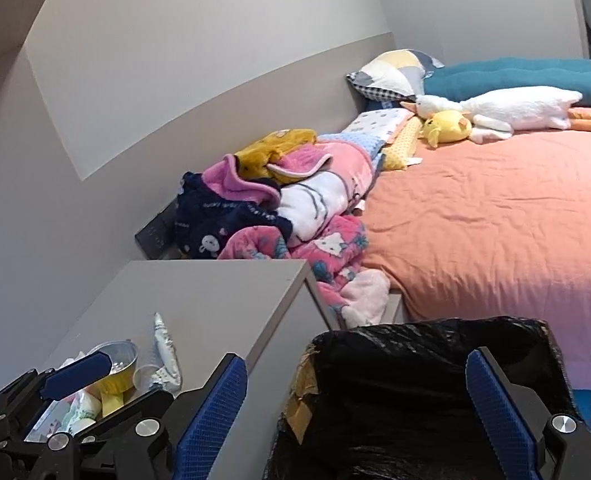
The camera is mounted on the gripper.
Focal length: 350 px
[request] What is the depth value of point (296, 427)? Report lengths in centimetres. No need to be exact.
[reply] 39 centimetres
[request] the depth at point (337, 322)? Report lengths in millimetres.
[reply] 524 millimetres
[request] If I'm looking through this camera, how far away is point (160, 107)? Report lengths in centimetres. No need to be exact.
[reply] 81 centimetres
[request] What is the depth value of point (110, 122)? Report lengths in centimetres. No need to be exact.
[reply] 69 centimetres
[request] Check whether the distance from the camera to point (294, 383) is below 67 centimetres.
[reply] yes
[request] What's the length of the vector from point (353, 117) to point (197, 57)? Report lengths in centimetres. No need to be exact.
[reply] 103 centimetres
